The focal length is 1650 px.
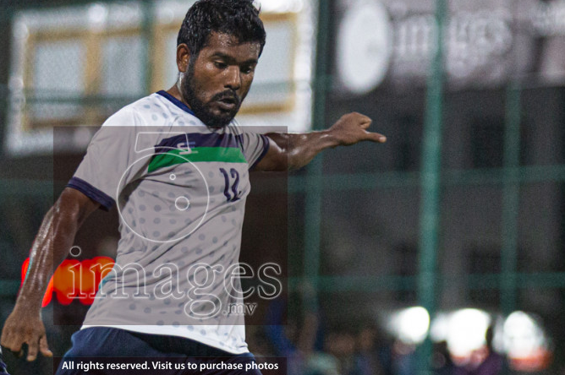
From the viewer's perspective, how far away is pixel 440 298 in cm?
4210

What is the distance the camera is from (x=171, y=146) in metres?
5.44

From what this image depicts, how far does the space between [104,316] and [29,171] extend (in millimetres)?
30912

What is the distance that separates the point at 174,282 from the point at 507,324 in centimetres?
1287

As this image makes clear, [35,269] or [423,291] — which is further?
[423,291]

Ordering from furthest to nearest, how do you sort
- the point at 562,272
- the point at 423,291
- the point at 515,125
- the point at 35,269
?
the point at 562,272, the point at 515,125, the point at 423,291, the point at 35,269

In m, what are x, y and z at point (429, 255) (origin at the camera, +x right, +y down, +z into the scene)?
(1.44, 0.67, 16.29)

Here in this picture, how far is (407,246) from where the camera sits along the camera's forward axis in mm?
43990

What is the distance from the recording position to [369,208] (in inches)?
1741

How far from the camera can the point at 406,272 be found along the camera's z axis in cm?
4383

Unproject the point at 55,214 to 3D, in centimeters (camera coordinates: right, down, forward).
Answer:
(-73, 9, 527)

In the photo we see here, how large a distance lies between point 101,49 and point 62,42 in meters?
0.58

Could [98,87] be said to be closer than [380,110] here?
Yes

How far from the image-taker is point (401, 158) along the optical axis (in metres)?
45.6

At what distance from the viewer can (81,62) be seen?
68.2ft

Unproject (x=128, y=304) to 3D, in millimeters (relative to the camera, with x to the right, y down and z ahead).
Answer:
(-505, 385, 5400)

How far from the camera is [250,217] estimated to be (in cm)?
3326

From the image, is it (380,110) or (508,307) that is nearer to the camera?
(508,307)

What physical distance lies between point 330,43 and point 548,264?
24.6m

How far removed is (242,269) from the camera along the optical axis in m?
7.01

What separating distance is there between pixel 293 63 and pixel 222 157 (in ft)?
48.9

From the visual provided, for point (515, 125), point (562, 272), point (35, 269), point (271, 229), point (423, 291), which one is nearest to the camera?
point (35, 269)

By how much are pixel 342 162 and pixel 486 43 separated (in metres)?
26.6
